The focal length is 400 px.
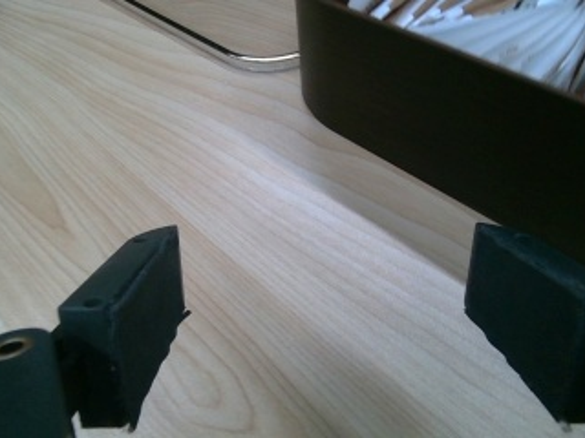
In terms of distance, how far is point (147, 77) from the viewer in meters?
0.230

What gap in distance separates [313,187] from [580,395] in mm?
126

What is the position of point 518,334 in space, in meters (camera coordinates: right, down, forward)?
(0.045, 0.023, 0.078)

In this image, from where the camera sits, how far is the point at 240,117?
20.6 centimetres

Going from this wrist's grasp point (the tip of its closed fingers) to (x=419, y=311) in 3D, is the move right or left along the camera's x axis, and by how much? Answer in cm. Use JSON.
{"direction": "right", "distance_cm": 3.8}

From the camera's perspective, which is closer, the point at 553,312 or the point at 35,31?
the point at 553,312

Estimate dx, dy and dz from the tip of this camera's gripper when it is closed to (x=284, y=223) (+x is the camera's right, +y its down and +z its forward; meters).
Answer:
(-0.012, -0.005, 0.056)

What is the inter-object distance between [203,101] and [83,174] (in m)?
0.072

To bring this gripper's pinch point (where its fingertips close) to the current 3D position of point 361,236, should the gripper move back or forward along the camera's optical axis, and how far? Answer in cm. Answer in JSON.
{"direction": "forward", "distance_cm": 5.1}

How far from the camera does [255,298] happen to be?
0.151 metres

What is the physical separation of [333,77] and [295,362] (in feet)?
0.380

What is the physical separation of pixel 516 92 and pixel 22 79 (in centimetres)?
26.4

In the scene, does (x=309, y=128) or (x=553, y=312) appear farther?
(x=309, y=128)

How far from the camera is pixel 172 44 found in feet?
0.807

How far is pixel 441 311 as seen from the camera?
144mm

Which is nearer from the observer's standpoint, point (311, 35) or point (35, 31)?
point (311, 35)

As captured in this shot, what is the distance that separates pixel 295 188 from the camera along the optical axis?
0.585ft

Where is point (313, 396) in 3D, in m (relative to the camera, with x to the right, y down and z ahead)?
(0.007, 0.059, 0.131)

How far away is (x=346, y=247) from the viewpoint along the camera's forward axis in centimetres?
16.1

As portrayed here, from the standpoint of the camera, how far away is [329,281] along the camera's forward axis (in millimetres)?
153

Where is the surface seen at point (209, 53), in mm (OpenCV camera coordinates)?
(-50, -100, 239)

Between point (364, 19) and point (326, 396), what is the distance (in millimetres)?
130

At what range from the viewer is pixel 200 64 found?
0.765 ft

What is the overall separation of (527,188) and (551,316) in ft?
0.272

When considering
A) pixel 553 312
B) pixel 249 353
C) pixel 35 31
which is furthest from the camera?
pixel 35 31

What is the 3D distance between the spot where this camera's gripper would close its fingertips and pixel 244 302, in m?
0.053

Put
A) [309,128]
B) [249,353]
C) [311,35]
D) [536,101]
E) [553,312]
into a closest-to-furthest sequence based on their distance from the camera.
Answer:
1. [553,312]
2. [536,101]
3. [249,353]
4. [311,35]
5. [309,128]
